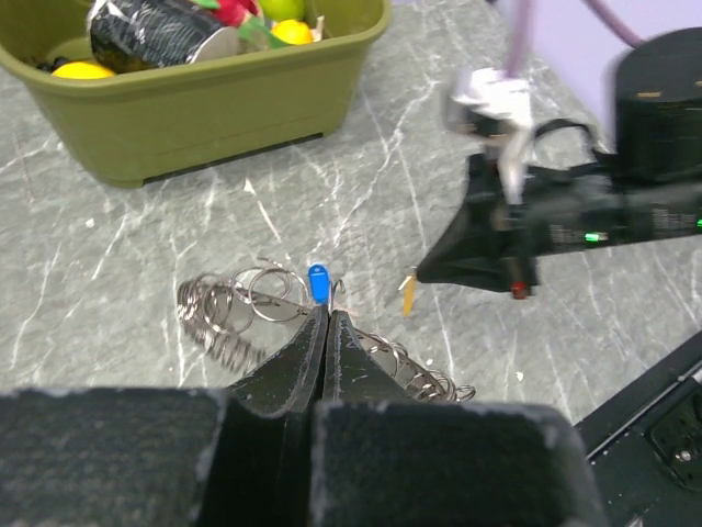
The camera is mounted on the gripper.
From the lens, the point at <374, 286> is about 496 millimeters away.
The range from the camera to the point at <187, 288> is 451 millimeters.
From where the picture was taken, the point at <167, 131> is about 429 millimeters away.
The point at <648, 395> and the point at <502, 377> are 188 millimeters apart.
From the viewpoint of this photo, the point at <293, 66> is 427 millimeters away.
